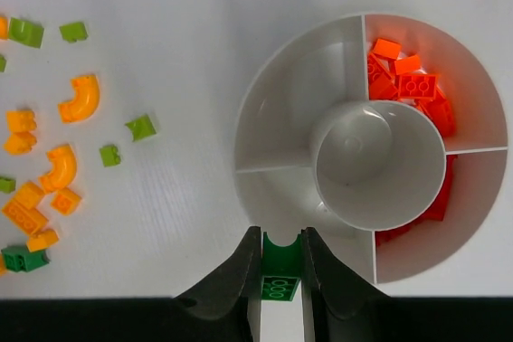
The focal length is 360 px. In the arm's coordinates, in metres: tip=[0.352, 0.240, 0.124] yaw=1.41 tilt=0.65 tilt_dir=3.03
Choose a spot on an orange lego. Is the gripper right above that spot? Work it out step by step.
Orange lego: at (61, 156)
Spot straight below the gripper: (282, 236)
Offset right in the image ≈ -0.183 m
Offset up in the image ≈ 0.015 m
Image right, in the arm's axes = (cos(yaw), sin(yaw)) = (cos(1.41), sin(1.41)) = (0.160, 0.987)
Image up, in the arm's axes = (-sin(yaw), cos(yaw)) = (-0.987, 0.160)
Move = offset right × image right + offset up × image up = -0.183 × (0.160, 0.987) + 0.015 × (-0.987, 0.160) = (-0.044, -0.178) m
Target = tip + move = (0.352, 0.240) + (-0.044, -0.178) = (0.308, 0.062) m
Distance to move = √((-0.044)² + (-0.178)²) = 0.183 m
Lined up (within 0.02 m)? 0.183 ≥ 0.02, so no
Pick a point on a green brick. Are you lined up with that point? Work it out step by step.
Green brick: at (142, 129)
Spot straight below the gripper: (282, 236)
Offset right in the image ≈ -0.114 m
Offset up in the image ≈ 0.037 m
Image right, in the arm's axes = (cos(yaw), sin(yaw)) = (cos(1.41), sin(1.41)) = (0.160, 0.987)
Image up, in the arm's axes = (-sin(yaw), cos(yaw)) = (-0.987, 0.160)
Move = offset right × image right + offset up × image up = -0.114 × (0.160, 0.987) + 0.037 × (-0.987, 0.160) = (-0.055, -0.107) m
Target = tip + move = (0.352, 0.240) + (-0.055, -0.107) = (0.297, 0.133) m
Distance to move = √((-0.055)² + (-0.107)²) = 0.120 m
Lined up (within 0.02 m)? 0.120 ≥ 0.02, so no
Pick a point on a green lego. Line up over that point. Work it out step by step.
Green lego: at (25, 33)
Spot straight below the gripper: (282, 236)
Offset right in the image ≈ -0.195 m
Offset up in the image ≈ 0.108 m
Image right, in the arm's axes = (cos(yaw), sin(yaw)) = (cos(1.41), sin(1.41)) = (0.160, 0.987)
Image up, in the arm's axes = (-sin(yaw), cos(yaw)) = (-0.987, 0.160)
Move = offset right × image right + offset up × image up = -0.195 × (0.160, 0.987) + 0.108 × (-0.987, 0.160) = (-0.138, -0.175) m
Target = tip + move = (0.352, 0.240) + (-0.138, -0.175) = (0.214, 0.065) m
Distance to move = √((-0.138)² + (-0.175)²) = 0.223 m
Lined up before the move (within 0.02 m)? 0.223 ≥ 0.02, so no
